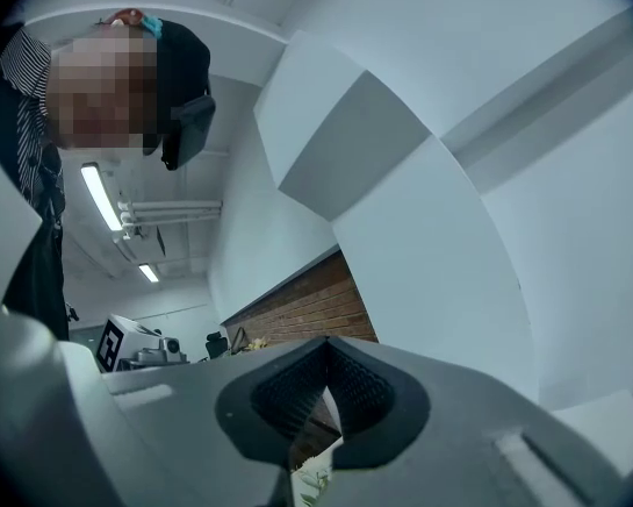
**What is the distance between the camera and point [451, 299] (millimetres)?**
It's 328 mm away.

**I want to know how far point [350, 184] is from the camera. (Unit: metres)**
Point [350, 184] sits about 0.468 m away.

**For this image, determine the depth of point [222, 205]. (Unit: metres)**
Point [222, 205] sits about 2.169 m away.

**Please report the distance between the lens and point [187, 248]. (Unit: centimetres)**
About 348.7 cm from the camera.

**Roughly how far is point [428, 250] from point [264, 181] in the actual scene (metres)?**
Best guess: 1.071 m.

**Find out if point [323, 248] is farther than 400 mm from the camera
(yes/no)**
yes

